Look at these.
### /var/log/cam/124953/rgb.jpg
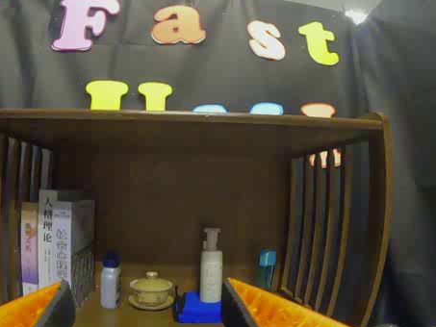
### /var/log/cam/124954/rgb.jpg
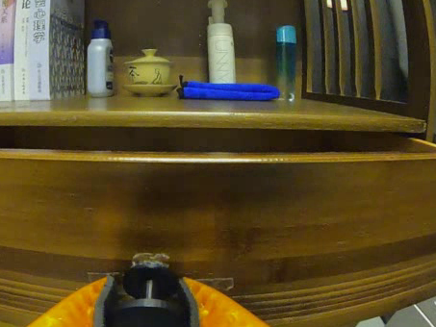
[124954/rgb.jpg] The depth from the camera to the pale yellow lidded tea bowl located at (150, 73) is 17.4 inches.
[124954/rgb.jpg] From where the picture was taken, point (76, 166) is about 5.2 inches away.
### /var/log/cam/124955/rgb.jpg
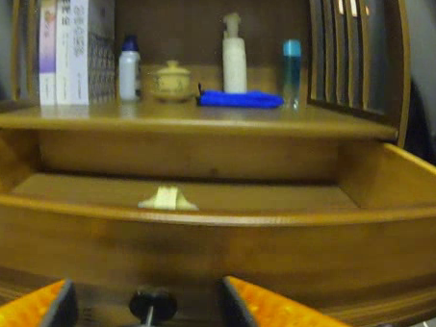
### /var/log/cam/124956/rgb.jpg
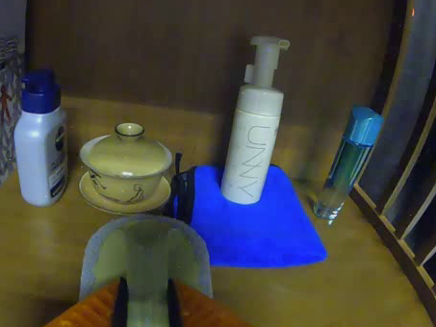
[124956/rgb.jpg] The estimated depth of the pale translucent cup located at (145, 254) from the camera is 6.1 inches.
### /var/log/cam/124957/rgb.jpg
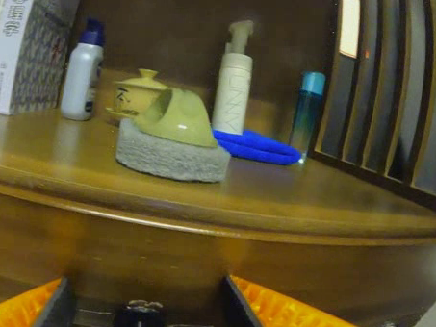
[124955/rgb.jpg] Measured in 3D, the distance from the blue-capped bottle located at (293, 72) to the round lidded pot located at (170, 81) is 9.1 inches.
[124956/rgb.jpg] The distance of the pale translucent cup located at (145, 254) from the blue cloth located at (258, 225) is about 5.7 inches.
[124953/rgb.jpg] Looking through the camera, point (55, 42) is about 42.1 inches away.
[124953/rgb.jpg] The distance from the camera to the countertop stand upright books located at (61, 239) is 17.6 inches.
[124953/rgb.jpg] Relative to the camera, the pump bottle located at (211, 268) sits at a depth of 23.0 inches.
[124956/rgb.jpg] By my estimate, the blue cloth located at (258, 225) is 11.0 inches from the camera.
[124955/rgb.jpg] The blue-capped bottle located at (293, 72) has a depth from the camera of 22.3 inches.
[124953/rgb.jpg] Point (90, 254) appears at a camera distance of 22.6 inches.
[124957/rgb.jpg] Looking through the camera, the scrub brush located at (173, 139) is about 7.5 inches away.
